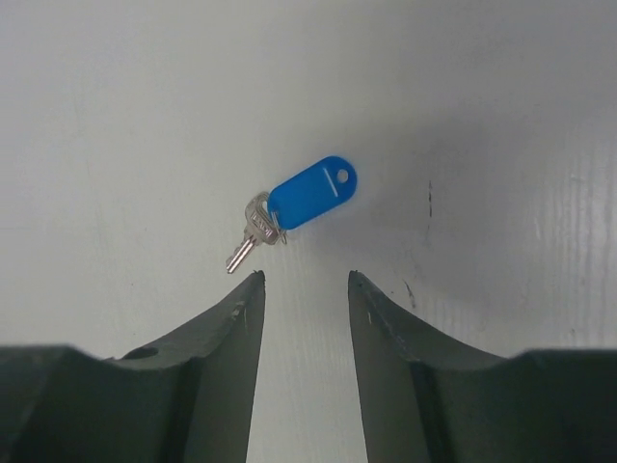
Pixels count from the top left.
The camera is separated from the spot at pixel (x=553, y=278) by 14.2 cm.
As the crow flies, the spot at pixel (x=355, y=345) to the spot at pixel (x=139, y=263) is 18.7 cm.
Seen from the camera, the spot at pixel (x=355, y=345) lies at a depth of 12.6 cm.
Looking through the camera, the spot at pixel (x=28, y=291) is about 34.0 cm away.
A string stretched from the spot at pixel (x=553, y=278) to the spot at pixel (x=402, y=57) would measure 10.5 cm.
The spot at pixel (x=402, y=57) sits 15.2 cm from the camera.
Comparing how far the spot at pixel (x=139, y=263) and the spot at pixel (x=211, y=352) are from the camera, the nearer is the spot at pixel (x=211, y=352).
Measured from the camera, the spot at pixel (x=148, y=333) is 26.7 cm away.
